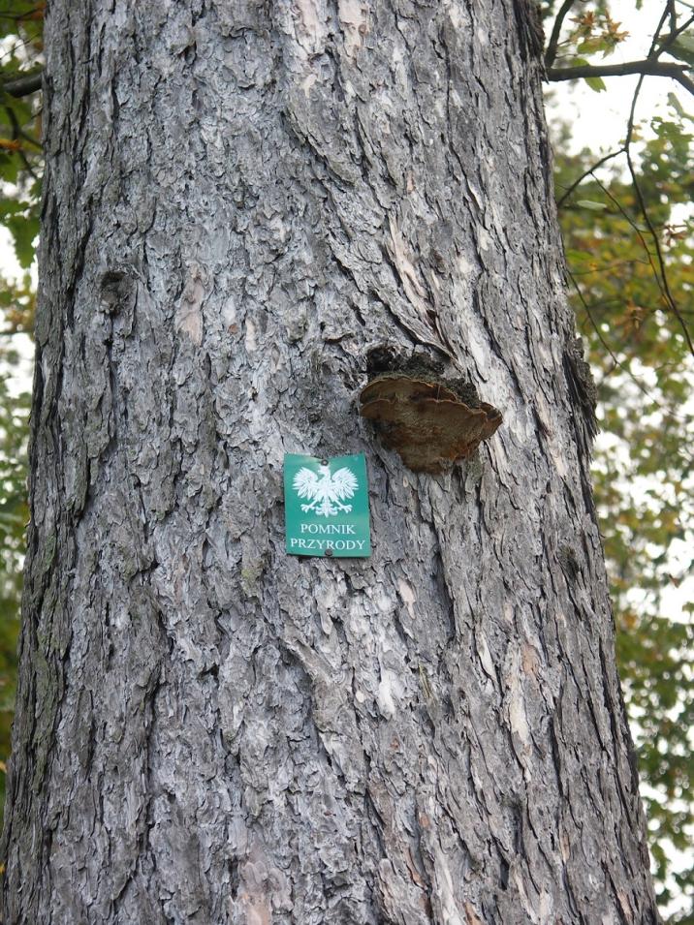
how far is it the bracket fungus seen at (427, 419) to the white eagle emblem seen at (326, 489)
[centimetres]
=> 21.2
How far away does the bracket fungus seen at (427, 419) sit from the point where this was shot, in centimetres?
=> 243.3
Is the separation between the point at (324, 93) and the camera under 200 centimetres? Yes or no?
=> No
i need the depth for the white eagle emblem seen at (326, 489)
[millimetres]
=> 2423
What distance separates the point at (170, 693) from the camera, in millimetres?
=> 2359
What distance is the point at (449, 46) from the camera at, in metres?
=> 2.842
